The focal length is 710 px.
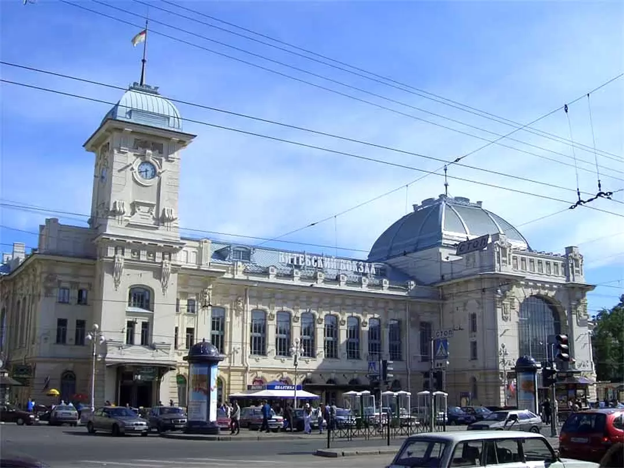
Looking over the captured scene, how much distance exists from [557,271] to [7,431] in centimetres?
5753

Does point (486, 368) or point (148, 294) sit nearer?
point (148, 294)

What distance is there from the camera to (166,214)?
188ft

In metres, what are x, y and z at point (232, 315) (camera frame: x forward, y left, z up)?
(62.50, 6.98, -7.18)

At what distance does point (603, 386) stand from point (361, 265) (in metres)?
29.7

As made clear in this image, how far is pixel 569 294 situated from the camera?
246 feet

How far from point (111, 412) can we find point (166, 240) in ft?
70.5

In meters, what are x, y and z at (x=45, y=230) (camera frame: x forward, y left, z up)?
(54.44, 20.39, 0.29)

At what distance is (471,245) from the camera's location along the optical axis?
7319cm

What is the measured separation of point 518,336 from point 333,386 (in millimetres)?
19891

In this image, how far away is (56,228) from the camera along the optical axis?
54.6 metres

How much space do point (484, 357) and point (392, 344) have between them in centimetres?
906

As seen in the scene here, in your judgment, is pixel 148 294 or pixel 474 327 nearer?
pixel 148 294

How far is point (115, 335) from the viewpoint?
5303cm

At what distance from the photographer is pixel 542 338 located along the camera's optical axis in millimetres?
72625

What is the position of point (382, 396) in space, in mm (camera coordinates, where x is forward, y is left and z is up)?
(55969, -5565, -12789)

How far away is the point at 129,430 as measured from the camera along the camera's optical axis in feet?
117

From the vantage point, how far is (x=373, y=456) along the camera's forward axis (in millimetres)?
25406

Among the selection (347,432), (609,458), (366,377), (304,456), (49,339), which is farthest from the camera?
(366,377)

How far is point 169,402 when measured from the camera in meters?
54.8

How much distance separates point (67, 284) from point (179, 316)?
9.37 metres

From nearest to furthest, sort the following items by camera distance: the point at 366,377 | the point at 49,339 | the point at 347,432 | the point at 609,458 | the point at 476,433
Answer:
the point at 609,458 → the point at 476,433 → the point at 347,432 → the point at 49,339 → the point at 366,377

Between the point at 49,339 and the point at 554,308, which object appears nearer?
the point at 49,339
